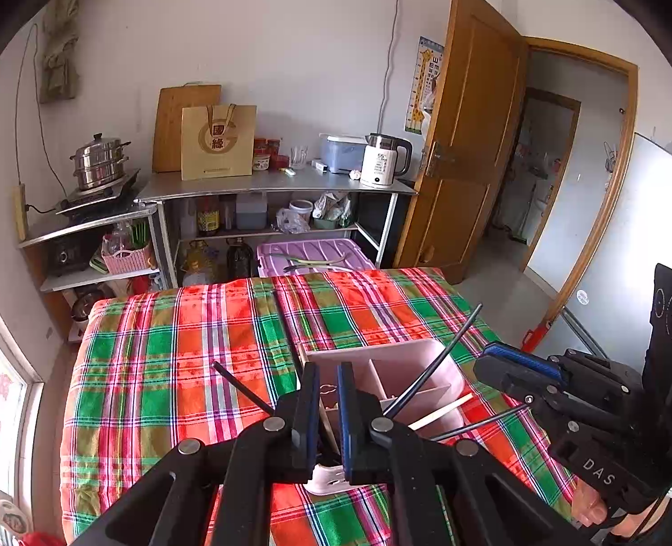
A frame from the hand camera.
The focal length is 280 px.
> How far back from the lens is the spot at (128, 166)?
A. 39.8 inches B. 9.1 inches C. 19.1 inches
A
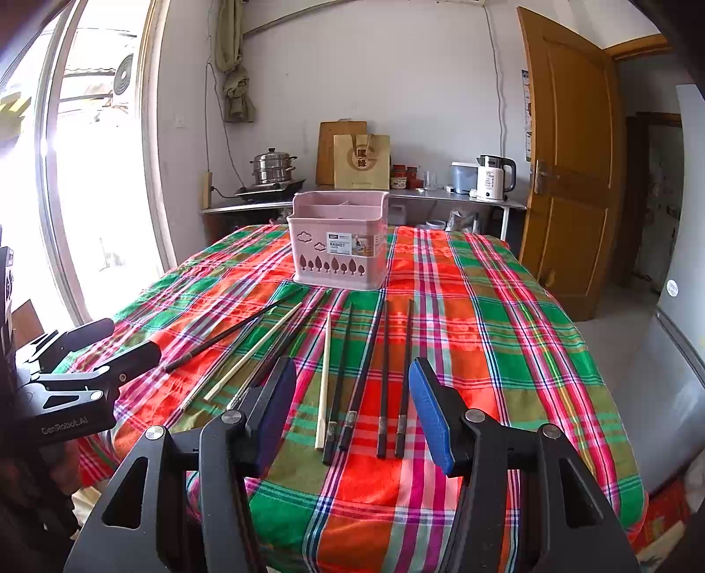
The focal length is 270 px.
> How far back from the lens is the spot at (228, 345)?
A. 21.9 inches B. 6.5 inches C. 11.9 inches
C
